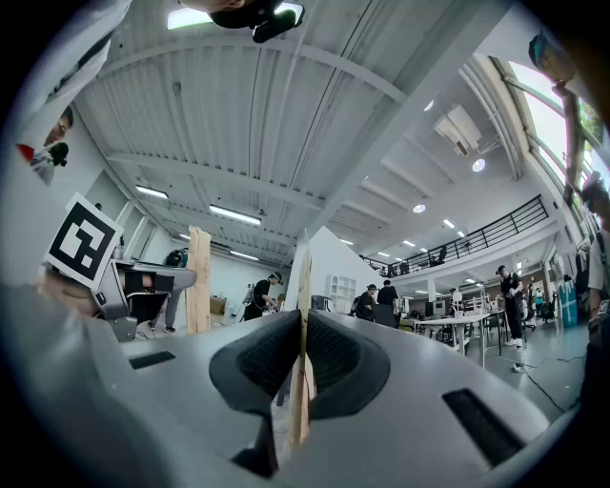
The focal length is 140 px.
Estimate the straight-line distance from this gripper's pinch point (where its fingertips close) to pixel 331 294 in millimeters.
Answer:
4318

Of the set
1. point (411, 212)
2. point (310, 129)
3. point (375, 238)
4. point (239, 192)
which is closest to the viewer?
point (310, 129)

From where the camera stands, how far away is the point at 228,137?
1573mm

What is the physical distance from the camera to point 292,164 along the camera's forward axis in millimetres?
1913

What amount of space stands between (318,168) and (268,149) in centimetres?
74.0

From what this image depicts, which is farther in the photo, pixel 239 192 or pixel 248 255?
pixel 248 255

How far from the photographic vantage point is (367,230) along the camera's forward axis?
28.757 feet

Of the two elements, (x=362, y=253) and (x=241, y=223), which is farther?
(x=362, y=253)

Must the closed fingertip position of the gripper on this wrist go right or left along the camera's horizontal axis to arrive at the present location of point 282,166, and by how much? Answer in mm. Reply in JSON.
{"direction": "left", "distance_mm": 334}

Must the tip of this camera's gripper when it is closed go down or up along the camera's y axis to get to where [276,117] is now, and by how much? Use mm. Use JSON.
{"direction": "up", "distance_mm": 1446}

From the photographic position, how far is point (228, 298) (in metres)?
4.96

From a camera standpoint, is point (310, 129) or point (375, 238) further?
point (375, 238)

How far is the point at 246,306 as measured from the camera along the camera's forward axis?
2.18m

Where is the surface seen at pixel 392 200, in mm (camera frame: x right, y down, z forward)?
(4211, -1989, 6302)

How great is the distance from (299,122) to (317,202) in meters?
1.29

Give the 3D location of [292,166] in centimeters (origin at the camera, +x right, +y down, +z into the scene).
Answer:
(-19.8, -108.2, 193.7)

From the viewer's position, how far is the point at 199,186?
2.55m

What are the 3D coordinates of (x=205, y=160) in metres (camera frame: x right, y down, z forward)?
(-1.683, -1.354, 1.944)

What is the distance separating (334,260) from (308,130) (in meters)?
3.86

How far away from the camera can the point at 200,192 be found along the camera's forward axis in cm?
271.0

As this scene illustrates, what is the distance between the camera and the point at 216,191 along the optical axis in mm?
2652

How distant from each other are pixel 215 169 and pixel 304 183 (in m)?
1.54

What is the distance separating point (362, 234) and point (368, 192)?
11.593 ft

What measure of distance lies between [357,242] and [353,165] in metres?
8.45

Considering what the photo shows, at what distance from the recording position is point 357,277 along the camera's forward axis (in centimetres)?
476.5

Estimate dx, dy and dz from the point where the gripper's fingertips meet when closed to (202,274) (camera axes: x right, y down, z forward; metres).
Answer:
(-0.160, 0.002, 0.095)

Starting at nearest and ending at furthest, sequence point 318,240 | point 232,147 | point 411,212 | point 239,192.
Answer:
point 232,147
point 239,192
point 318,240
point 411,212
